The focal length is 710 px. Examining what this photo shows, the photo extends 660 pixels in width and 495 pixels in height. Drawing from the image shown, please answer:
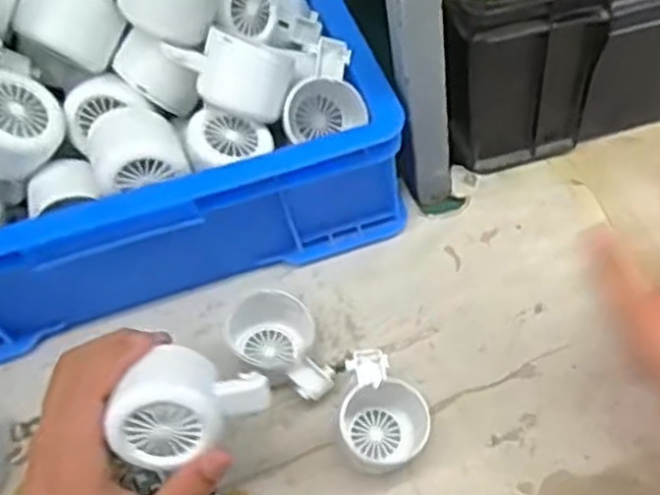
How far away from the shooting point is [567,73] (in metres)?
0.601

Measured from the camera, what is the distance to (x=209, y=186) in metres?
0.520

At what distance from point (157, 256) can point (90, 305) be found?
7.5cm

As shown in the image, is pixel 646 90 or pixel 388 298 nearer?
pixel 388 298

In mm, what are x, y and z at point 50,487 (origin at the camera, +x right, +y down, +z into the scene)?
(-144, 131, 406)

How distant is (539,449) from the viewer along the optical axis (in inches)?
18.77

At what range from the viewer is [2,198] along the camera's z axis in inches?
22.82

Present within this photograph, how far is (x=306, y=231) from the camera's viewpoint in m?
0.604

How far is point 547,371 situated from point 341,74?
0.271 metres

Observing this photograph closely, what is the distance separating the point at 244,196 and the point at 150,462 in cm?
19.8

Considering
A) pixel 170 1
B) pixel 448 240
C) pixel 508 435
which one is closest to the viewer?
pixel 508 435

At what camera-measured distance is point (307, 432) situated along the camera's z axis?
1.698ft

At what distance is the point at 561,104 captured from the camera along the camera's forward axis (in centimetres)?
61.9

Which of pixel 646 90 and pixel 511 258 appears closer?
pixel 511 258

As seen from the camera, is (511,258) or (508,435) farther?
(511,258)

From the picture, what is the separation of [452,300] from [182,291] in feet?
0.713

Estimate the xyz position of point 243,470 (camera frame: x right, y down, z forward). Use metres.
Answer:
(-0.059, 0.159, 0.509)

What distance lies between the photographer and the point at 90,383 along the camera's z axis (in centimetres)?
40.8

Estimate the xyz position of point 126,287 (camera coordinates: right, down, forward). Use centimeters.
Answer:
(-14.7, 3.6, 59.2)

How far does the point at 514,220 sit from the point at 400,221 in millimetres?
99

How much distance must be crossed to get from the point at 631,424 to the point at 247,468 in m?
0.278

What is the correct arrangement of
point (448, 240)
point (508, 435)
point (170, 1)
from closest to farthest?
point (508, 435)
point (170, 1)
point (448, 240)

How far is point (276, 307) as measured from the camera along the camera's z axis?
560mm
